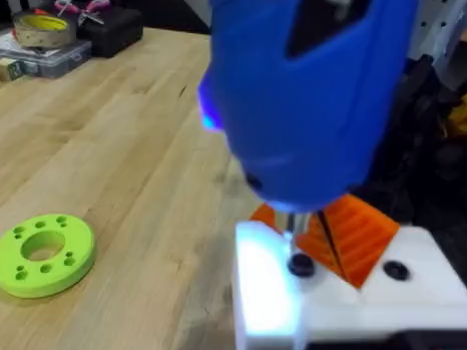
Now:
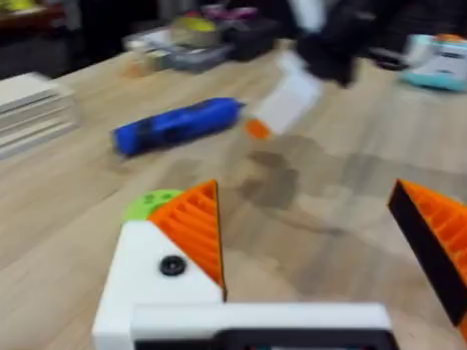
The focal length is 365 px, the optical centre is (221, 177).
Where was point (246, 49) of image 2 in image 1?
[106, 44]
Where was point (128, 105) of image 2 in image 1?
out of view
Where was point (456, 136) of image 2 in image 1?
hidden
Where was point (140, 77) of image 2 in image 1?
out of view
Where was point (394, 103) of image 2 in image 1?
hidden
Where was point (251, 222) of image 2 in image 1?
[143, 229]
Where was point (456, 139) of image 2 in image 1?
hidden
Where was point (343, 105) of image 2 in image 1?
hidden
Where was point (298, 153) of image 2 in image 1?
[180, 146]
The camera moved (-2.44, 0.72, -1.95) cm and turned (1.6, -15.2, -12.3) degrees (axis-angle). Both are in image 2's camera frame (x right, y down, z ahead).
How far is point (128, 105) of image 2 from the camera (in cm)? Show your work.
Match in image 1: out of view, so can't triangulate
Estimated depth: about 61.2 cm
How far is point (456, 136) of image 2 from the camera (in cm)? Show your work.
Match in image 1: hidden, so can't triangulate
Estimated depth: about 60.4 cm
